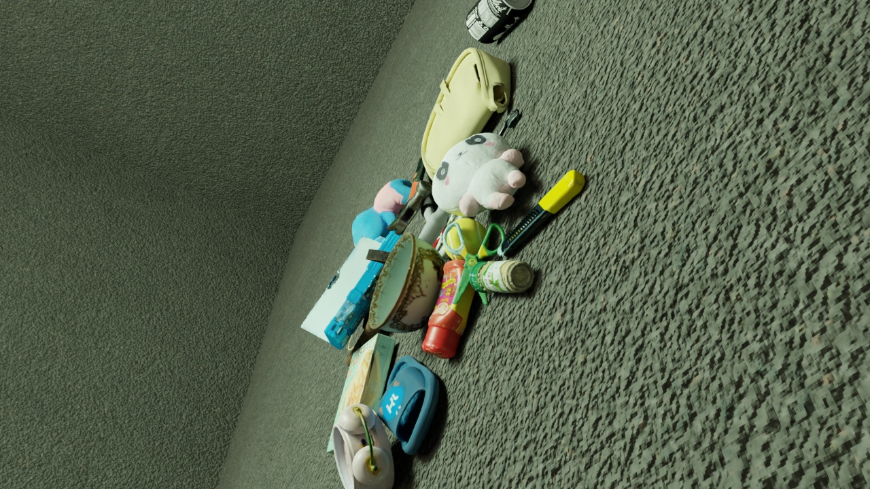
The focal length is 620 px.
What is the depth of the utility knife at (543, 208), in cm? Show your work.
Opposite edges: (500, 255), (582, 174)
Physical size parallel to the image plane ≈ 14.1 cm
Size in pixels = √((582 − 500)² + (255 − 174)²) = 115 px
Distance from the camera = focal length × physical size / size in pixels = 620 × 14.1 / 115 = 76.0 cm
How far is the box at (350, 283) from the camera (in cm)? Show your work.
Opposite edges: (392, 231), (322, 339)
Physical size parallel to the image plane ≈ 25.7 cm
Size in pixels = √((392 − 322)² + (339 − 231)²) = 129 px
Distance from the camera = focal length × physical size / size in pixels = 620 × 25.7 / 129 = 123.5 cm
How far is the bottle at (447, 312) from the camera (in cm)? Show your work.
Opposite edges: (463, 259), (437, 356)
Physical size parallel to the image plane ≈ 13.9 cm
Size in pixels = √((463 − 437)² + (356 − 259)²) = 100 px
Distance from the camera = focal length × physical size / size in pixels = 620 × 13.9 / 100 = 86.2 cm
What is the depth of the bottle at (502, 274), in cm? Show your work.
Opposite edges: (470, 276), (534, 276)
Physical size parallel to the image plane ≈ 7.9 cm
Size in pixels = 534 − 470 = 64 px
Distance from the camera = focal length × physical size / size in pixels = 620 × 7.9 / 64 = 76.5 cm
